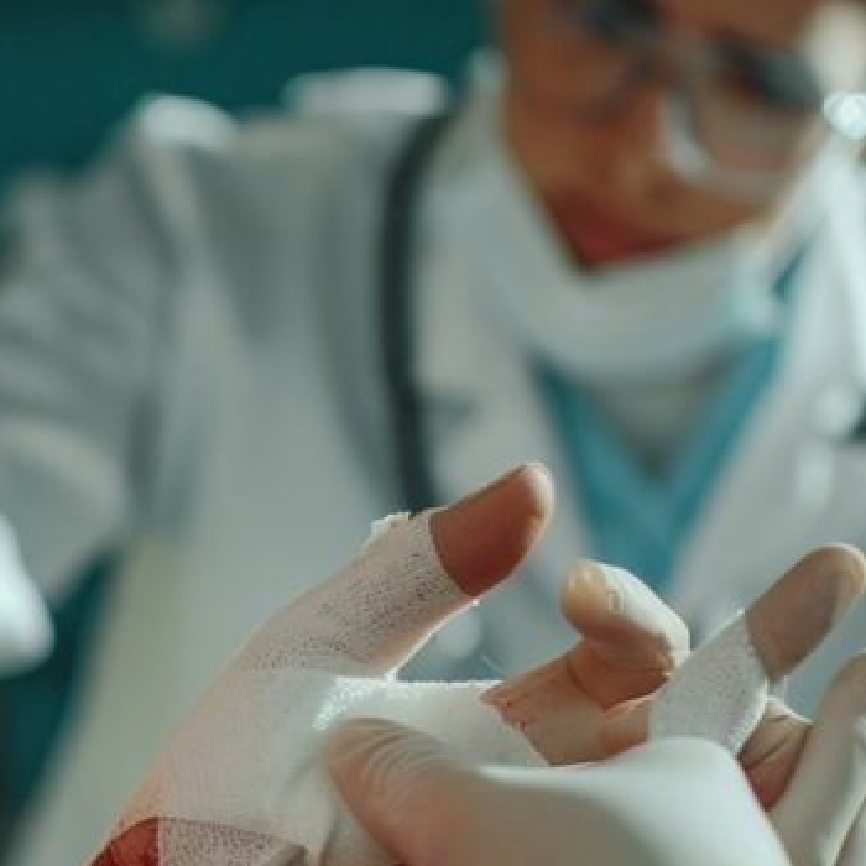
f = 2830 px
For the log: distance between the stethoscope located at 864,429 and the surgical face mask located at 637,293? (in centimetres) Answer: About 11.0 centimetres
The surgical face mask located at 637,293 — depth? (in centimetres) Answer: About 118.4 centimetres
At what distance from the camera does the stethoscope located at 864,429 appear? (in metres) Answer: About 1.174 metres
